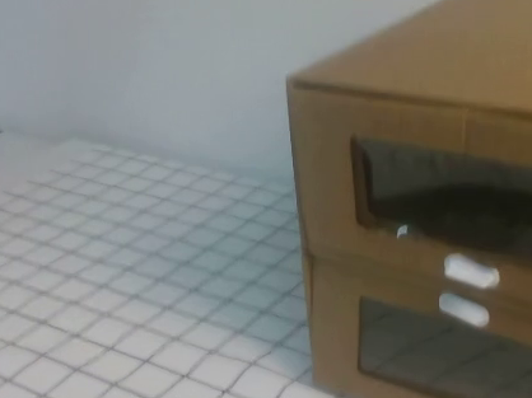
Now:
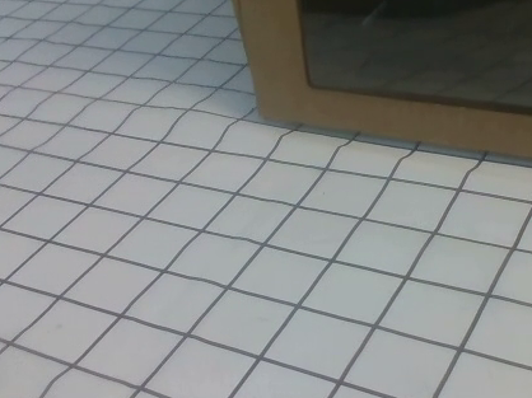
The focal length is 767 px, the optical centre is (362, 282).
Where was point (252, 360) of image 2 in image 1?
out of view
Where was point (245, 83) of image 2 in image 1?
[302, 343]
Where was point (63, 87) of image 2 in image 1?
[145, 320]
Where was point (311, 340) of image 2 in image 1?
out of view
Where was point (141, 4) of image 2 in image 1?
[217, 245]
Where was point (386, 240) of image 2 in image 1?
out of view
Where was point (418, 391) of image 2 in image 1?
out of view
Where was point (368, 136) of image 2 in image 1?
out of view
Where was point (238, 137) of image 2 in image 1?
out of view
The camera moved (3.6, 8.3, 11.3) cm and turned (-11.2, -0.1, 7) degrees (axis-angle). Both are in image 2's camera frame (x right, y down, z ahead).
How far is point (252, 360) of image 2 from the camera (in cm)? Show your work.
Match in image 1: out of view, so can't triangulate
Depth: about 40.1 cm
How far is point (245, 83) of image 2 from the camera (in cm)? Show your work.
Match in image 1: (302, 343)
Lens distortion: small
Corrected for the turn = (302, 343) rotated by (11.2, 0.1, -7) degrees = (302, 200)
Parallax in y = 200 - 83 = 117 px
Pixels from centre = 200 - 282 = -82 px
Depth = (focal length * move down - pixels from centre * move ahead) / parallax = (767 * 8.3 - (-82) * 11.3) / 117 = (6366.1 - (-926.6)) / 117 = 7292.7 / 117 = 62.3 cm
